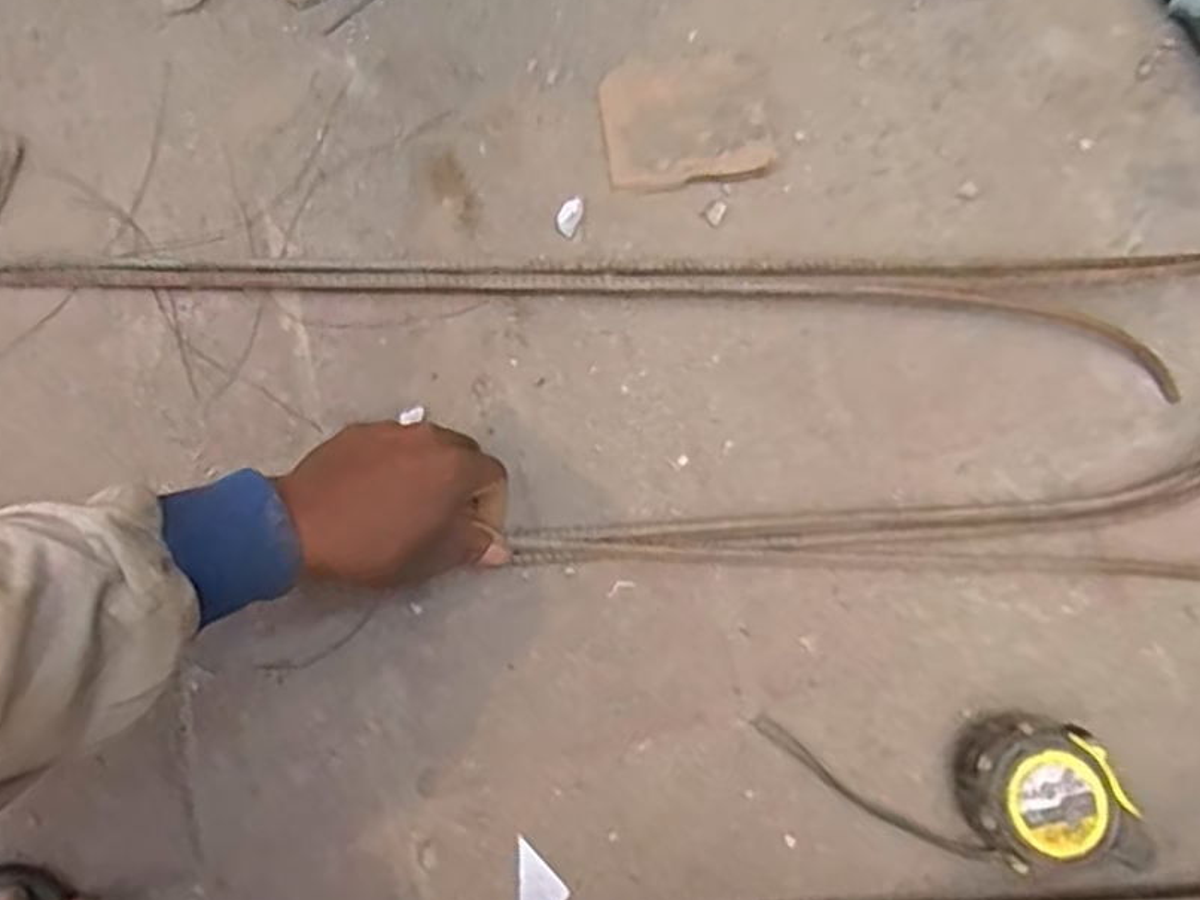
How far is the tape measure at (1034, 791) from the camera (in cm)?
50.9
